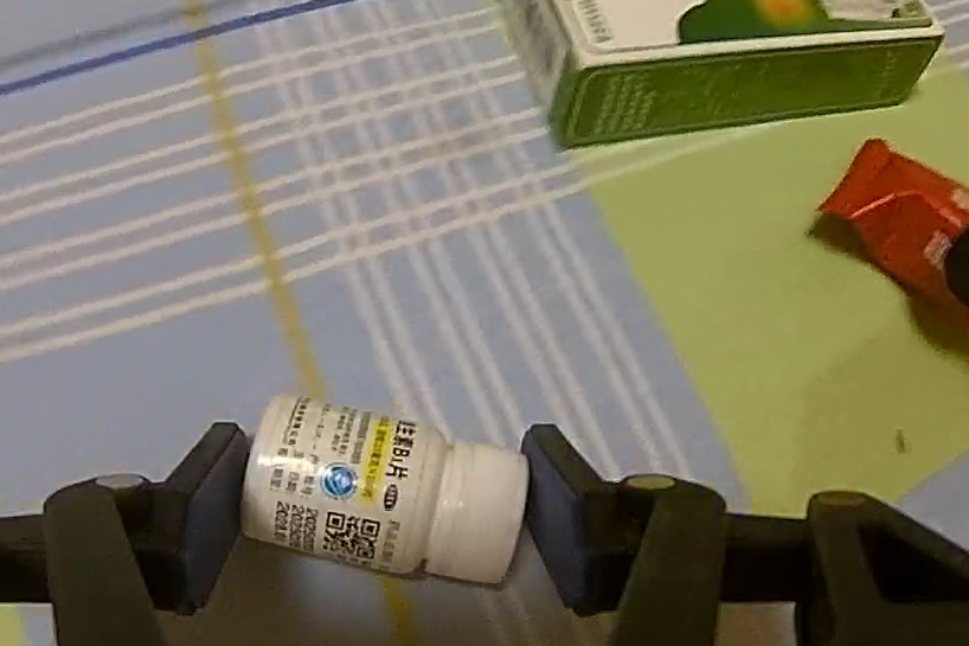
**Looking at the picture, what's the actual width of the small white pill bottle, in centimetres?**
2.5 centimeters

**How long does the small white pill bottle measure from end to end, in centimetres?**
4.4 centimeters

